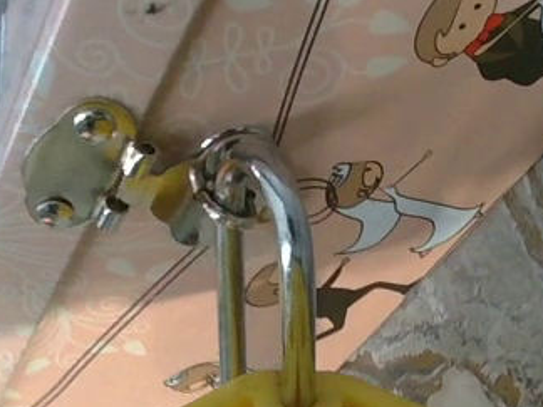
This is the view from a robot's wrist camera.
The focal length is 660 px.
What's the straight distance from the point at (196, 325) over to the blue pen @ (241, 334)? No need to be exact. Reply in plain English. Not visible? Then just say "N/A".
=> N/A
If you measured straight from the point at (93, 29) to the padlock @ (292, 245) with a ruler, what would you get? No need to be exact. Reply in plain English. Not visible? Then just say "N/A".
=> The point at (93, 29) and the padlock @ (292, 245) are 4cm apart.
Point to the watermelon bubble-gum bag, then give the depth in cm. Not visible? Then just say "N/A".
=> N/A
